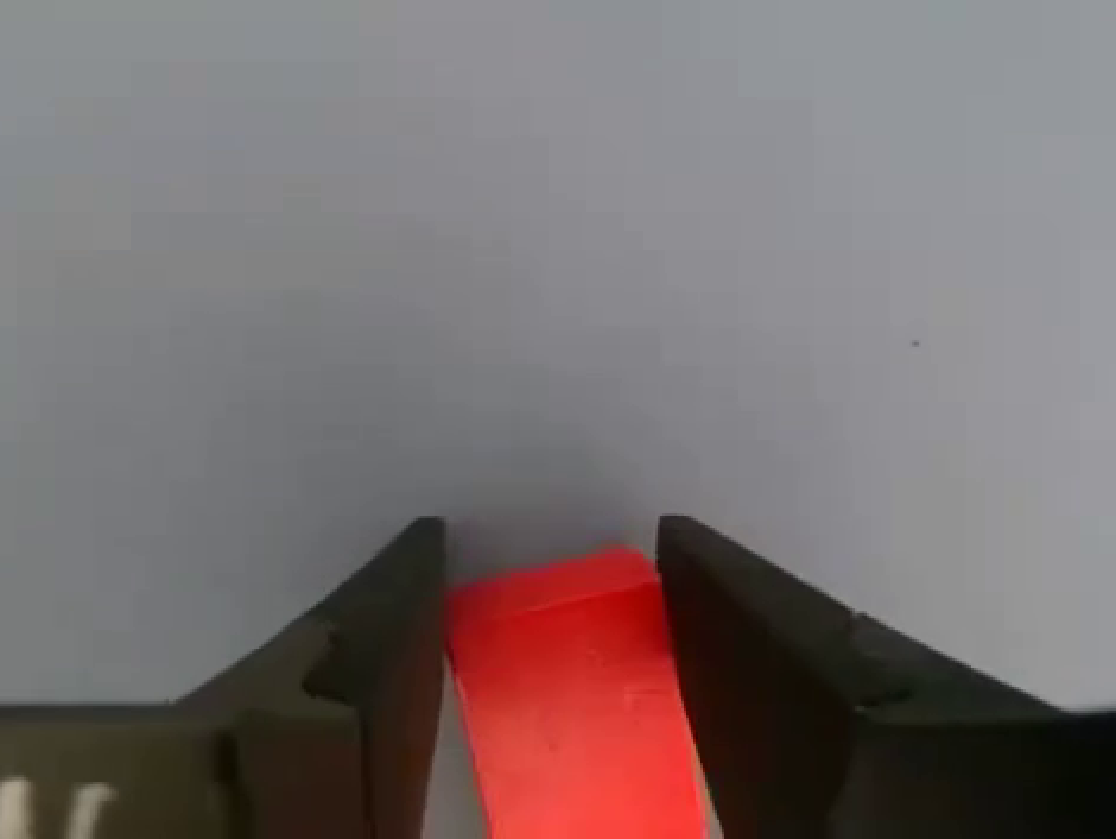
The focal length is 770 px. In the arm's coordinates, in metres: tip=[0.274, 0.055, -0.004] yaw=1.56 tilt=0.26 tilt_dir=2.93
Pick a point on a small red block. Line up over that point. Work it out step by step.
Small red block: at (568, 673)
Where the gripper would land: (551, 544)
Gap right in the picture ≈ 0.000 m
Gap up in the picture ≈ -0.012 m
Picture right, in the arm's axes = (cos(yaw), sin(yaw)) = (cos(1.56), sin(1.56)) = (0.011, 1.000)
Picture up, in the arm's axes = (-sin(yaw), cos(yaw)) = (-1.000, 0.011)
Move = gap right · picture right + gap up · picture up = 0.000 · (0.011, 1.000) + (-0.012) · (-1.000, 0.011) = (0.012, 0.000) m
Goal = tip + move = (0.274, 0.055) + (0.012, 0.000) = (0.286, 0.055) m
Distance to move = √(0.012² + 0.000²) = 0.012 m
Lined up to begin with (within 0.02 m)? 0.012 < 0.02, so yes
